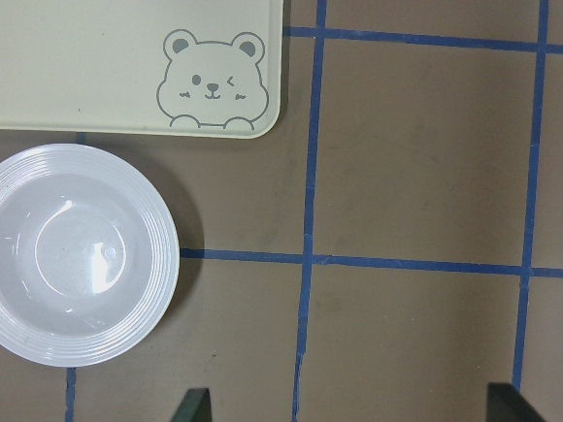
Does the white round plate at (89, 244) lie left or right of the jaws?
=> left
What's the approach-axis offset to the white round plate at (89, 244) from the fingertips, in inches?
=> 12.5
